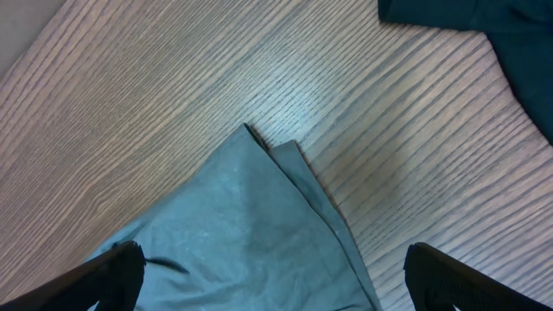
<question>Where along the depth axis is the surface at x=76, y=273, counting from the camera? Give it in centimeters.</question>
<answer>I'd say 6.8 centimeters.</answer>
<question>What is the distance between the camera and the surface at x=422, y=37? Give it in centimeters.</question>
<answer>Around 22.5 centimeters.</answer>
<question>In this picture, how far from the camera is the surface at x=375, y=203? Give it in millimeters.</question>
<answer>I'd say 238 millimeters.</answer>
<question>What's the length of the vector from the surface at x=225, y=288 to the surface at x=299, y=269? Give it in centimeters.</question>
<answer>Looks like 7.3 centimeters.</answer>
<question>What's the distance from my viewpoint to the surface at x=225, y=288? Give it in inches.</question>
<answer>I'd estimate 10.4 inches.</answer>
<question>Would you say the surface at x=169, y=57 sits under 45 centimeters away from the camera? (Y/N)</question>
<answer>Y</answer>
